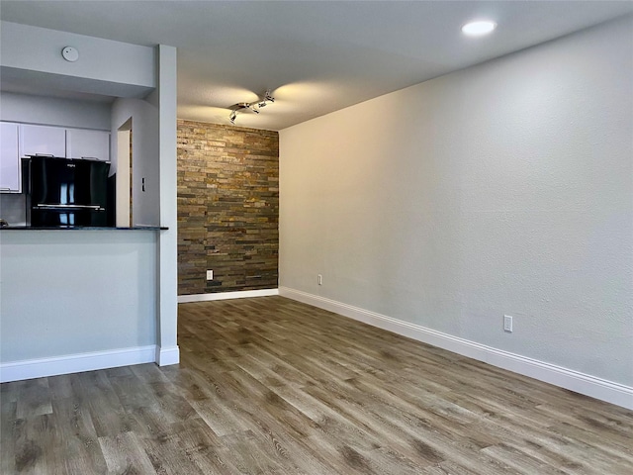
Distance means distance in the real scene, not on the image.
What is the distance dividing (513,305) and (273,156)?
4289mm

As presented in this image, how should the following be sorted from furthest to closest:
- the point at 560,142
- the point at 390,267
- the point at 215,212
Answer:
the point at 215,212 > the point at 390,267 > the point at 560,142

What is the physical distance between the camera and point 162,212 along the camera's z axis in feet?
11.7

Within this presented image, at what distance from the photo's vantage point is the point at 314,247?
609cm

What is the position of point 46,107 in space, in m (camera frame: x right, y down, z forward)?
(-3.19, -1.54, 5.50)

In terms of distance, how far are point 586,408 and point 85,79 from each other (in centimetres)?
400

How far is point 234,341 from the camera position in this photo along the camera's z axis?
425cm

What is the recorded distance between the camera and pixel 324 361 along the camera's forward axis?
370cm

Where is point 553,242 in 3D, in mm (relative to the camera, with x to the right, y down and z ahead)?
(1642, 38, 3221)

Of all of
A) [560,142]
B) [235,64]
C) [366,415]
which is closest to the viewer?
[366,415]

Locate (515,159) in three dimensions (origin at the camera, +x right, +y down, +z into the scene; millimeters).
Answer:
(1489, -580, 3471)

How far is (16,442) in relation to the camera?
230cm

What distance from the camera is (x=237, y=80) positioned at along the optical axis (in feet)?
14.1

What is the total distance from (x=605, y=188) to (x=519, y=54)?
1200mm

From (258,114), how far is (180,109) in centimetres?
92

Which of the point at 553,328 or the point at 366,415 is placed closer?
the point at 366,415

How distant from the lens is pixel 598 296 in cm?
296

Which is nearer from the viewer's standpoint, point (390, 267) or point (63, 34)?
point (63, 34)

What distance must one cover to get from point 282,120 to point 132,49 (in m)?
2.73

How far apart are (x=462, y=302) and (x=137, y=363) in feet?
8.76

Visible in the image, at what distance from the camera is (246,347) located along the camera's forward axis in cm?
407

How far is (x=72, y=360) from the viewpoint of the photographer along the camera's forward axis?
3361 mm

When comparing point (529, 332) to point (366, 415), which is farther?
point (529, 332)
